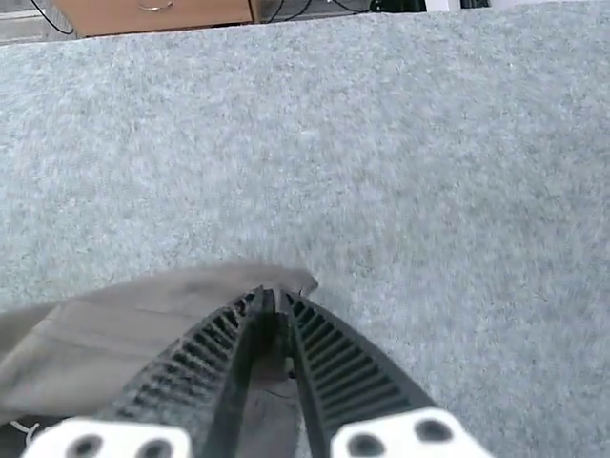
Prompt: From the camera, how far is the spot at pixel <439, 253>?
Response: 0.306 m.

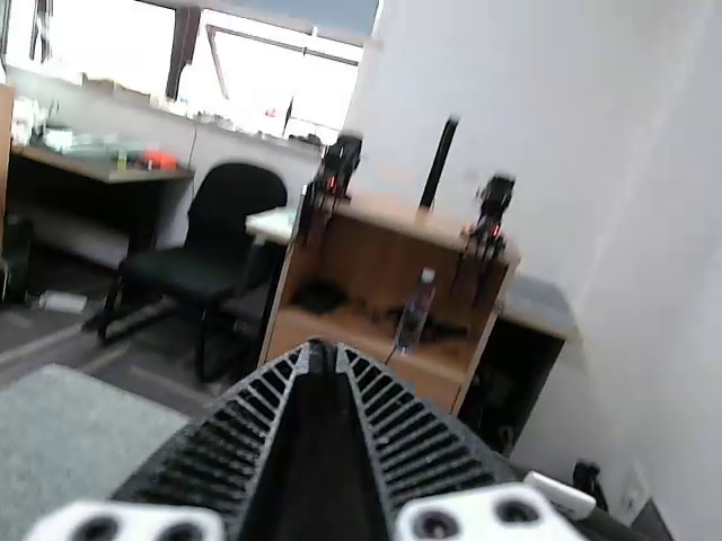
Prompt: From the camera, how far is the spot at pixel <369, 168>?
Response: 1.339 m.

